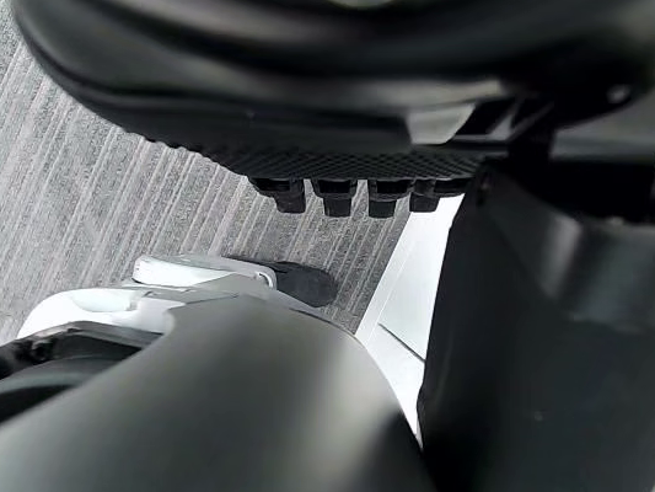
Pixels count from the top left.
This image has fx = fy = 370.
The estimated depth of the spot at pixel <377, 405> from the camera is 69 millimeters.
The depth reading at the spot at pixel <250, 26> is 46 millimeters.
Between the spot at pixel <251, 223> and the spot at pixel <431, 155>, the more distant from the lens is the spot at pixel <251, 223>.
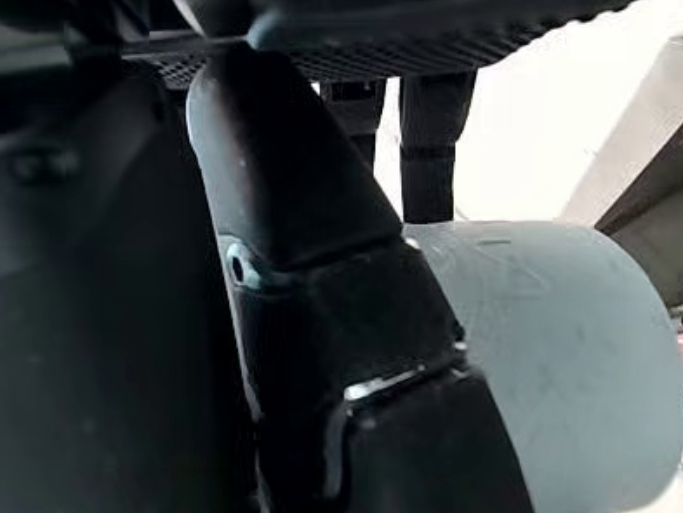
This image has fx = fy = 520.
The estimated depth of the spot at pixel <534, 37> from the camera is 76 millimeters.
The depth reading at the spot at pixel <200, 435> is 58 millimeters.
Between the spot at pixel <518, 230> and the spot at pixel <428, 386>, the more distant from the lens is the spot at pixel <518, 230>.
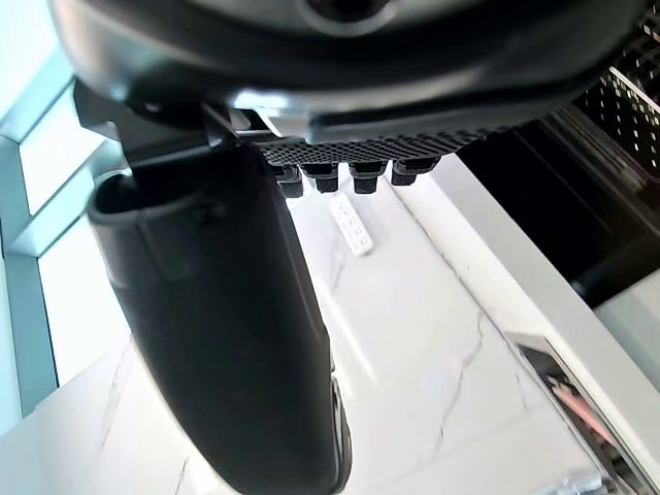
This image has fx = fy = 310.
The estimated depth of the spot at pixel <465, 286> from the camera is 806 millimeters.
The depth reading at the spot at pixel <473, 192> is 359 millimeters.
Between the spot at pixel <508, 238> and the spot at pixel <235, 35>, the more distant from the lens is the spot at pixel <508, 238>.
